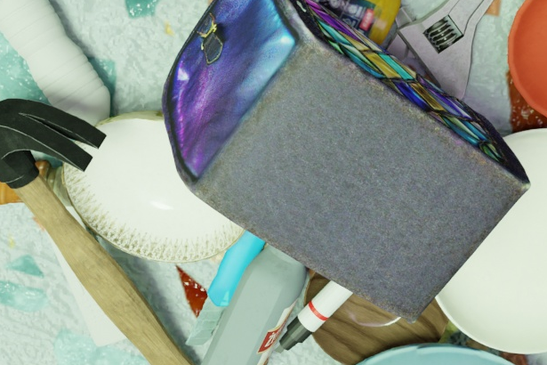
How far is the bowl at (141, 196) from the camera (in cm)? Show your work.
Edges: (102, 121), (202, 260)
Physical size across the view ~ 13.3 cm
Size in the image = sqrt((202 - 102)**2 + (260 - 121)**2) = 171 px
Focal length ~ 820 px
Depth = focal length * physical size / size in the image = 820 * 13.3 / 171 = 63.8 cm
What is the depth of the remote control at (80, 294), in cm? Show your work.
Edges: (66, 205), (116, 342)
Physical size across the view ~ 12.6 cm
Size in the image = sqrt((116 - 66)**2 + (342 - 205)**2) = 146 px
Depth = focal length * physical size / size in the image = 820 * 12.6 / 146 = 70.8 cm
